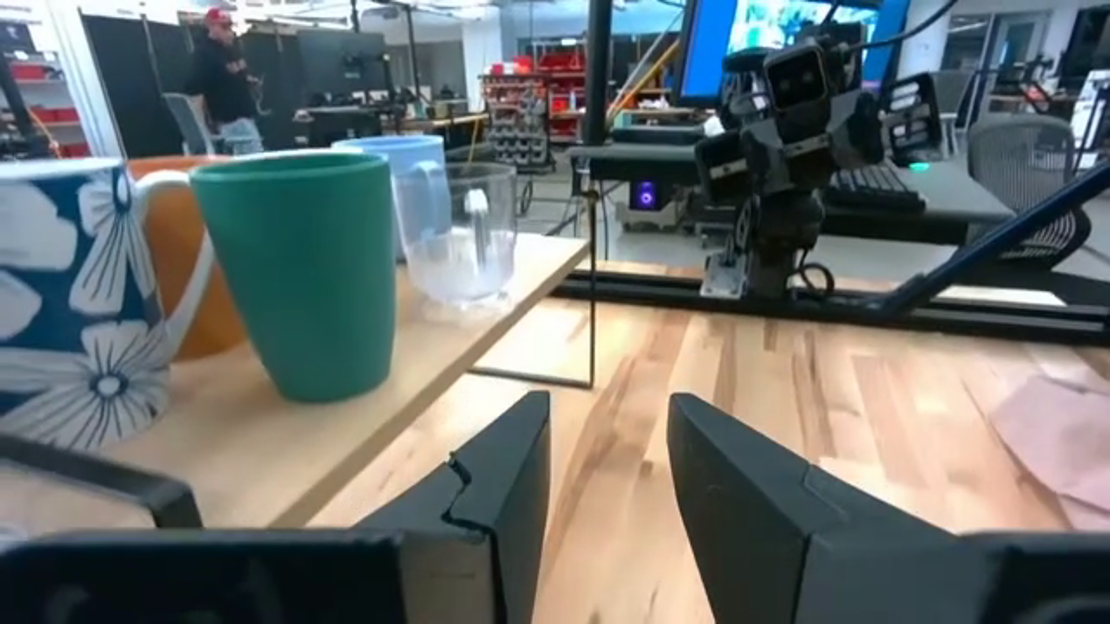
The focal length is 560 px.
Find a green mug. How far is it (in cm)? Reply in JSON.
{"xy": [295, 205], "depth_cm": 20.6}
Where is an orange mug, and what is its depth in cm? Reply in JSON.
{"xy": [176, 226], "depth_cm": 24.9}
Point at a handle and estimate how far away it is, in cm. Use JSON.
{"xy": [160, 181], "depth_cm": 23.0}
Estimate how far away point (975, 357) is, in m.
0.574
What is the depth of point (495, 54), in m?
4.715
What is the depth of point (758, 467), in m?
0.073
